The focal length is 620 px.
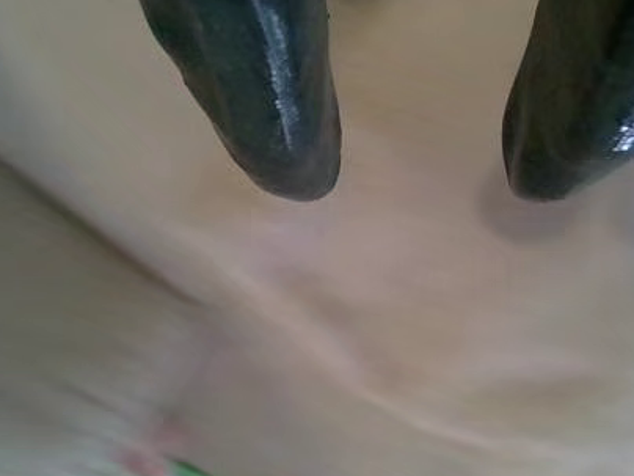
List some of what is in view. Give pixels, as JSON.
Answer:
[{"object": "beige fabric", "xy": [380, 360]}]

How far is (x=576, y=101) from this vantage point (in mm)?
72

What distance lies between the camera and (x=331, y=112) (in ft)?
0.27

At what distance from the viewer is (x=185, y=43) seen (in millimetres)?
64

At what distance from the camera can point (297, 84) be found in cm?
6.9

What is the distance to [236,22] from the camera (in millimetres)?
60

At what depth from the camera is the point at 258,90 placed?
68mm
